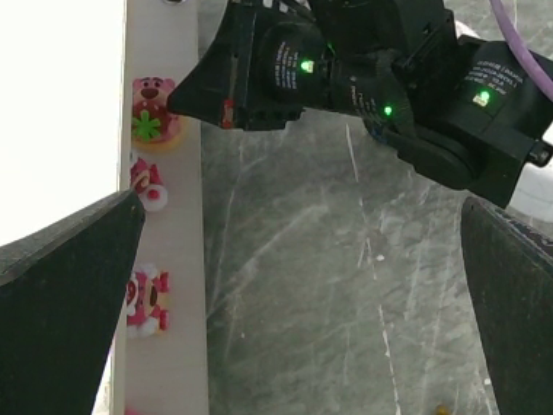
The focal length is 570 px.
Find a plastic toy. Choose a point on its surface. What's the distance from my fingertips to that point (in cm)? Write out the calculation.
Where the fingertips would meet: at (298, 207), depth ~ 14.9 cm
Plastic toy: at (146, 289), depth ~ 40.1 cm
Forward = object depth - fingertip depth = 40.1 - 14.9 = 25.2 cm
Right of the fingertips ~ -11.7 cm
Down from the fingertips ~ 8.8 cm
Straight-line distance = sqrt(forward**2 + right**2 + down**2) = sqrt(25.2**2 + (-11.7)**2 + 8.8**2) = 29.1 cm
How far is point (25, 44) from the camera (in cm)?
20.2
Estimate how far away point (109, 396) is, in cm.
16.2
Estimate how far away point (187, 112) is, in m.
0.434
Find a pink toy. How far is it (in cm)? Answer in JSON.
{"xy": [146, 182], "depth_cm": 44.4}
